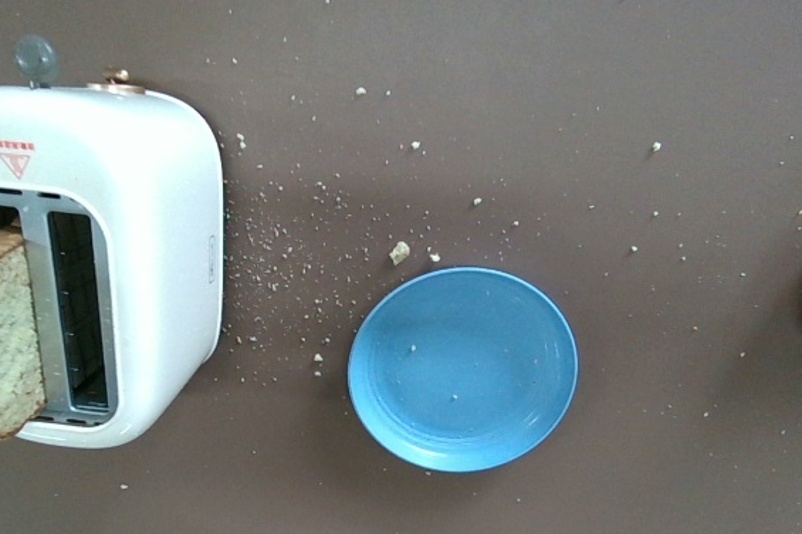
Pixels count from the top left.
depth of the toaster at pixel (107, 168)
=> 29.2 centimetres
Not the length, the width: how wide is the blue plate at pixel (463, 365)?
=> 19.6 centimetres
